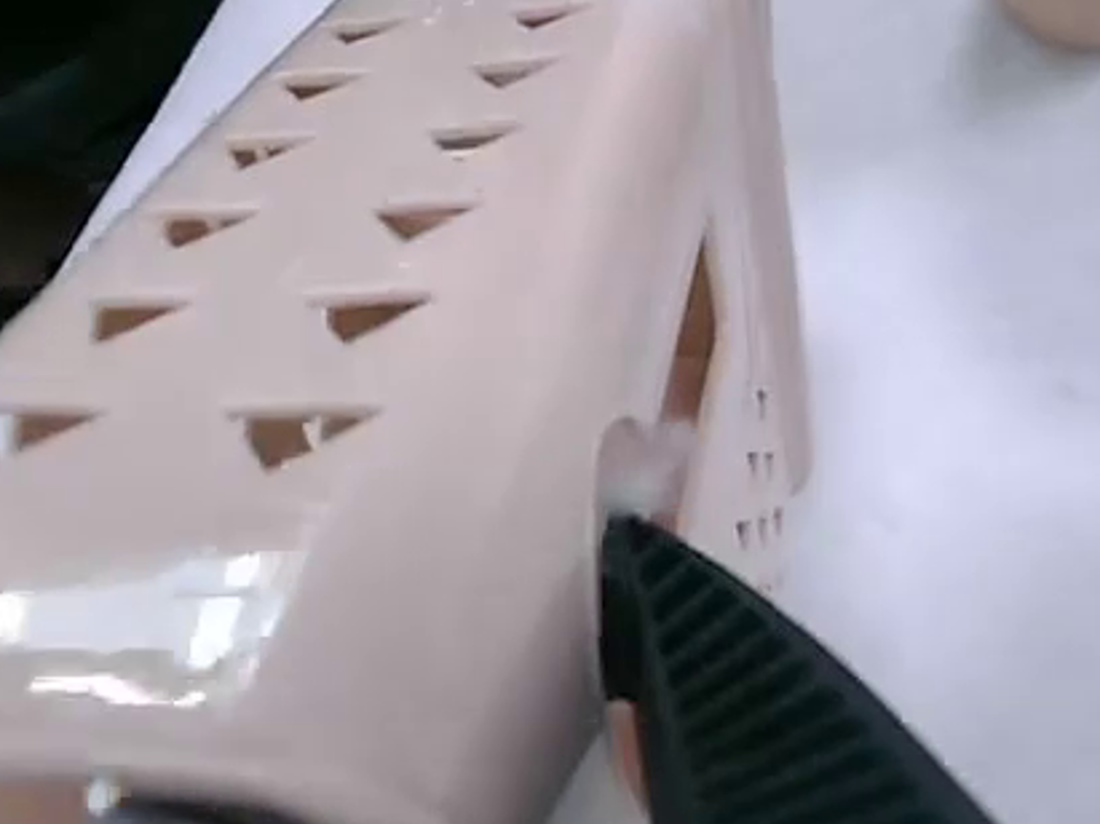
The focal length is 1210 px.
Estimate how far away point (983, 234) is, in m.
0.240
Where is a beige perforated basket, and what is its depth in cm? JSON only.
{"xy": [242, 531], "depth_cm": 9.7}
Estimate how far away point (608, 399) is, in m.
0.126
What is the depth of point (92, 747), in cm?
8.6
